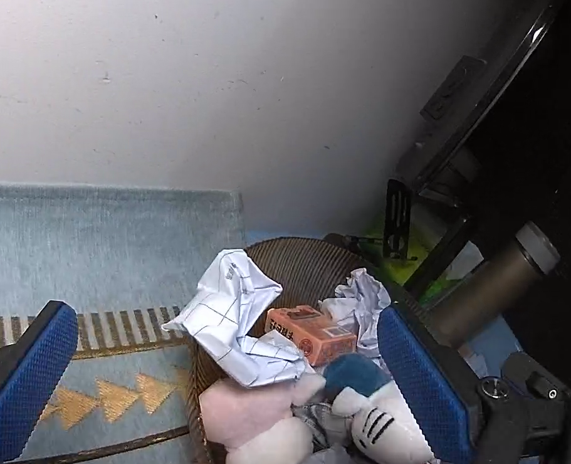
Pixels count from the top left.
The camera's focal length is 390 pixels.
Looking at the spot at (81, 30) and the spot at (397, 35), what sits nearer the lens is the spot at (81, 30).
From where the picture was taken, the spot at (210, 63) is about 22.7 cm away.
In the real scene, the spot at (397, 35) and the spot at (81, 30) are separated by 25.6 cm, point to point.
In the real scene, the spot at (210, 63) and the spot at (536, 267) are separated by 44.1 cm, point to point.
